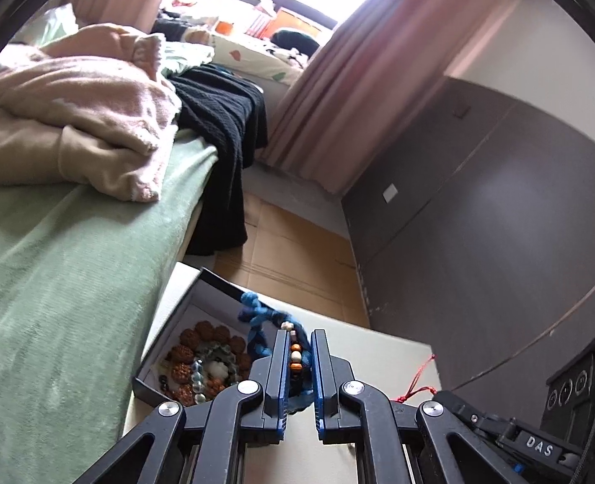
What's the depth of the open black box in this frame? Maybe 168 millimeters.
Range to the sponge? I can't find the sponge in this picture.
